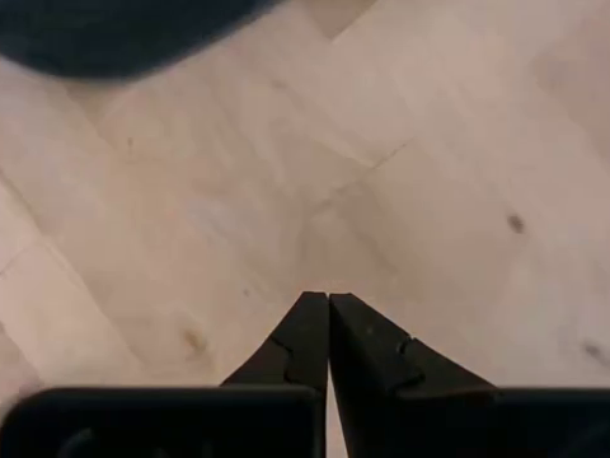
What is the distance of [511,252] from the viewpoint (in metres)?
0.149

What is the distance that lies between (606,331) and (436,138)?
0.090 metres

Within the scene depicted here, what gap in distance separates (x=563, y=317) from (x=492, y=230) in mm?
40

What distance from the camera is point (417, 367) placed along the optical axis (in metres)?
0.065

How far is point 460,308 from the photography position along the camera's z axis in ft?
0.504

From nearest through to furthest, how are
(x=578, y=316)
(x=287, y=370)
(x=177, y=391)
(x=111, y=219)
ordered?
(x=177, y=391) → (x=287, y=370) → (x=578, y=316) → (x=111, y=219)

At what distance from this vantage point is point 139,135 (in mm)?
163

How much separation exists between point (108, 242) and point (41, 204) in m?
0.036

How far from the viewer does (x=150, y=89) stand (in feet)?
0.527

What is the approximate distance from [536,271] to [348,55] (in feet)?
0.335

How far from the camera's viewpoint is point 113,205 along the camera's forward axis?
168mm

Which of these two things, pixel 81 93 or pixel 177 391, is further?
pixel 81 93

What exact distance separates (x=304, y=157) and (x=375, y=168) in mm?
27

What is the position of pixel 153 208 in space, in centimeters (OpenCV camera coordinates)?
(-6.2, -0.9, 16.6)

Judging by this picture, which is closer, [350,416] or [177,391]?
[177,391]

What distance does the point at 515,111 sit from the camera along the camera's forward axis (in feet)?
0.474

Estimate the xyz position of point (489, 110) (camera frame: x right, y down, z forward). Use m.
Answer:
(0.064, -0.041, 0.145)

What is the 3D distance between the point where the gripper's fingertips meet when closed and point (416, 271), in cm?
5.8

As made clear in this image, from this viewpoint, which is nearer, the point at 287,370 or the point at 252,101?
the point at 287,370

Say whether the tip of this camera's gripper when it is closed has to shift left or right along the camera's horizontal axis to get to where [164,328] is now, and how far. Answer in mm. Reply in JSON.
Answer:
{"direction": "left", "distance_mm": 65}

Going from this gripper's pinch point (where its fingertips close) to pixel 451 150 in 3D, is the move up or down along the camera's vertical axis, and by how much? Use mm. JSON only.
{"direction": "up", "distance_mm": 47}

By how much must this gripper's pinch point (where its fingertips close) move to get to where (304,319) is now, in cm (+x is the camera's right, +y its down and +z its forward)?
(-0.5, -0.1, -2.7)

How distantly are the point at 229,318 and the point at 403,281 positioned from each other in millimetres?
70

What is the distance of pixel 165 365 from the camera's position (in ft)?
0.565

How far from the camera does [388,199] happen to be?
15.3 centimetres

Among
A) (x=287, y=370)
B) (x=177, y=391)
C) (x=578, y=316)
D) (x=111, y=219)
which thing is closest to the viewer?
(x=177, y=391)

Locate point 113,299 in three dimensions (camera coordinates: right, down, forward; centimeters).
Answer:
(-8.3, 3.0, 17.2)
